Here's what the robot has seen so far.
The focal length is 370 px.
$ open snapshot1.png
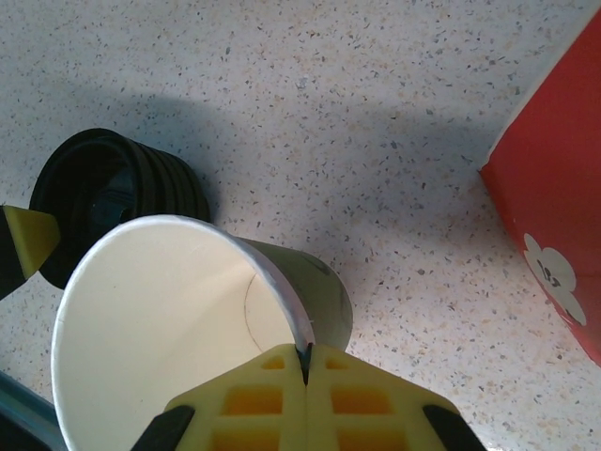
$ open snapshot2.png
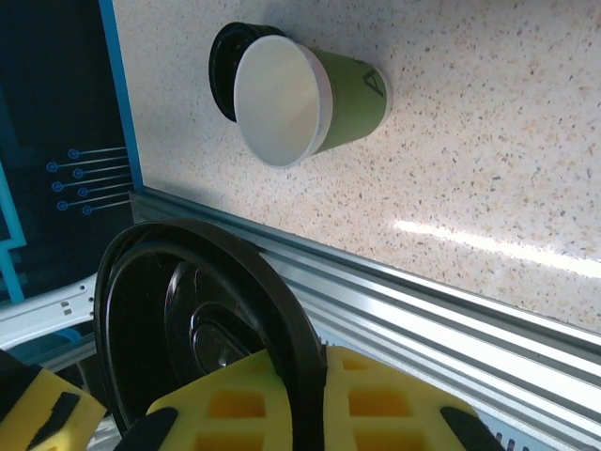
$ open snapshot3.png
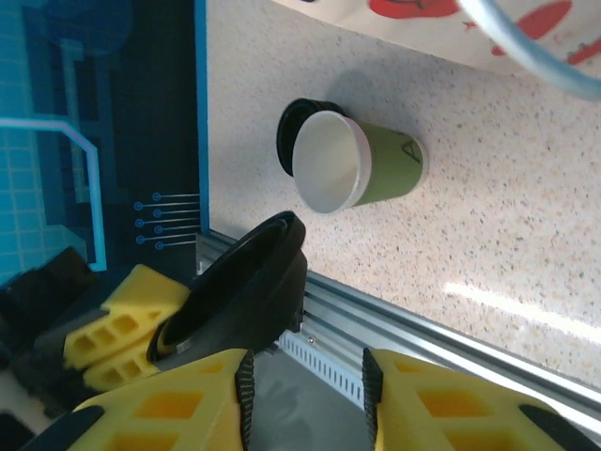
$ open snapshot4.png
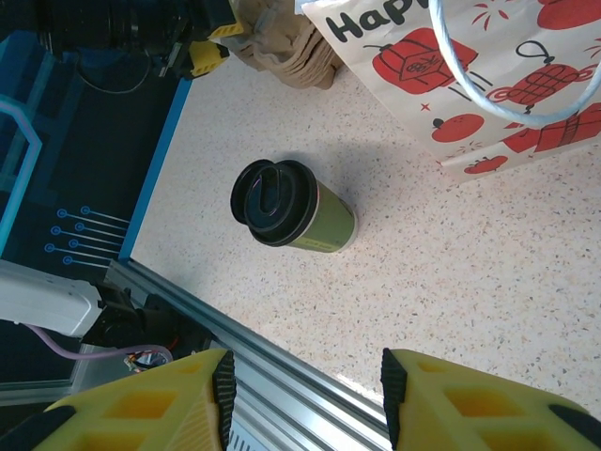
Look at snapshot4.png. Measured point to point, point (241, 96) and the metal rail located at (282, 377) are 19 inches apart.
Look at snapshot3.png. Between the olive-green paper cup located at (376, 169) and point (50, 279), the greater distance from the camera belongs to the olive-green paper cup located at (376, 169).
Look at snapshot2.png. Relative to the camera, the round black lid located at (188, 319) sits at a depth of 5 inches.
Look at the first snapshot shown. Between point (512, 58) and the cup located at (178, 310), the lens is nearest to the cup located at (178, 310).
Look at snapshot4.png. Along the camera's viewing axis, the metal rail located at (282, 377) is 18 inches out.
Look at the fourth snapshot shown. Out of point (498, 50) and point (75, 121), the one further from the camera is point (75, 121).
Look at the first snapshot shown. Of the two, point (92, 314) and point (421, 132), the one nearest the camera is point (92, 314).
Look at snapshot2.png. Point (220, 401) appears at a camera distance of 3 inches.
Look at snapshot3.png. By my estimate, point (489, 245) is 12 inches from the camera.
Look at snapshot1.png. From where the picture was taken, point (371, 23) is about 9 inches away.
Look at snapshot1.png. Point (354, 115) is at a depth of 9 inches.
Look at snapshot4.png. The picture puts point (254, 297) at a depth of 20 inches.
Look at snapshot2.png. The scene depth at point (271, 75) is 11 inches.
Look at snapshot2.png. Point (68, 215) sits 27 inches from the camera.
